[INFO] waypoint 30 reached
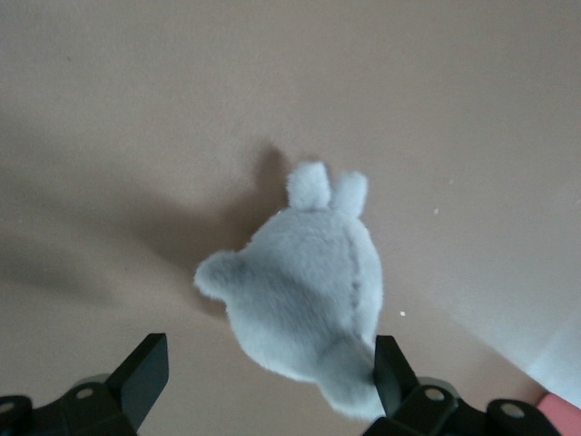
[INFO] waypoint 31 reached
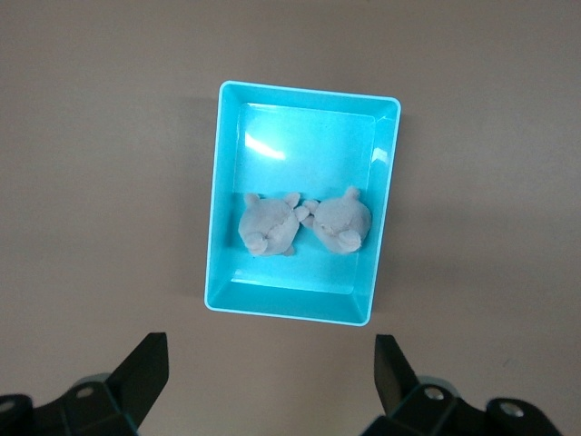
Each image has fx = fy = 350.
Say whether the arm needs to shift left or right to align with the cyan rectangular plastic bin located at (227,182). Left.
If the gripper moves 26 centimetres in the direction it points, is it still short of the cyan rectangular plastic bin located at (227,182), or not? Yes.
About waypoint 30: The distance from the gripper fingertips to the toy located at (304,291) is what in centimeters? 3.6 centimetres.
